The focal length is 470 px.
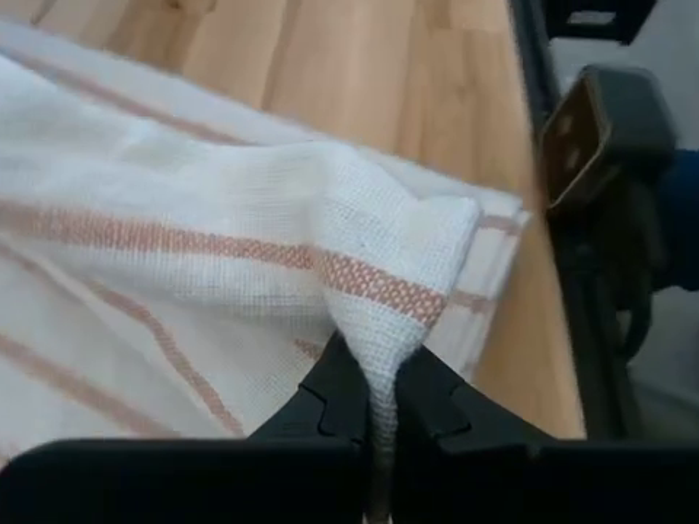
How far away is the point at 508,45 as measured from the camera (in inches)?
11.69

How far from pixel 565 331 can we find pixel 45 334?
0.206m

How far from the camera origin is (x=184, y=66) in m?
0.268

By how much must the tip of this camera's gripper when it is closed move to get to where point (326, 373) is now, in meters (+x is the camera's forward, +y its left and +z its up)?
(-0.032, 0.006, 0.002)

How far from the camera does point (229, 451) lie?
0.111 ft

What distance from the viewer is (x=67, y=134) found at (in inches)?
7.73

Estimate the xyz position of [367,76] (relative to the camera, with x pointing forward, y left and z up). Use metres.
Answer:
(0.274, -0.010, 0.107)

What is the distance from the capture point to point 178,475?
3.3cm

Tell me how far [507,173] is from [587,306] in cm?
7.6

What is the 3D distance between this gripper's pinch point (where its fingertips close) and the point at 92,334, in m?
0.118

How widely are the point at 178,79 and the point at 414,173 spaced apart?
0.475ft

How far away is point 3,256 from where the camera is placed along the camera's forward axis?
18.6 cm

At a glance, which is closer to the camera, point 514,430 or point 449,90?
point 514,430

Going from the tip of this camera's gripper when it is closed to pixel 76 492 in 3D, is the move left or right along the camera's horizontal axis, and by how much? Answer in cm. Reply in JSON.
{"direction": "left", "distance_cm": 2.3}

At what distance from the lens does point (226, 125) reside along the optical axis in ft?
0.749

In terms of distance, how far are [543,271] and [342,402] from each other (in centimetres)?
16.7

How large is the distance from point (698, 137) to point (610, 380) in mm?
1696

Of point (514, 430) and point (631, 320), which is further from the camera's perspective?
point (631, 320)

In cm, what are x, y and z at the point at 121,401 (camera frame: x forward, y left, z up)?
(16.1, 8.1, -4.9)

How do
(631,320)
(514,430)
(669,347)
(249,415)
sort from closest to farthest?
(514,430) < (249,415) < (631,320) < (669,347)

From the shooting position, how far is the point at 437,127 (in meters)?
0.255

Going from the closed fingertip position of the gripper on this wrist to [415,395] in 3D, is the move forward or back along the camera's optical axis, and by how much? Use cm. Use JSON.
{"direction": "back", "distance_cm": 3.9}

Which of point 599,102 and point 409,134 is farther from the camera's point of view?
point 409,134

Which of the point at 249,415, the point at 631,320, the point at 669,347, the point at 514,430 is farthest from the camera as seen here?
the point at 669,347

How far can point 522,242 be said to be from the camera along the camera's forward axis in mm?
218

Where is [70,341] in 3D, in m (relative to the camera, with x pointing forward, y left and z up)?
(0.171, 0.106, -0.030)

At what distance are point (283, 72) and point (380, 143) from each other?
0.077 metres
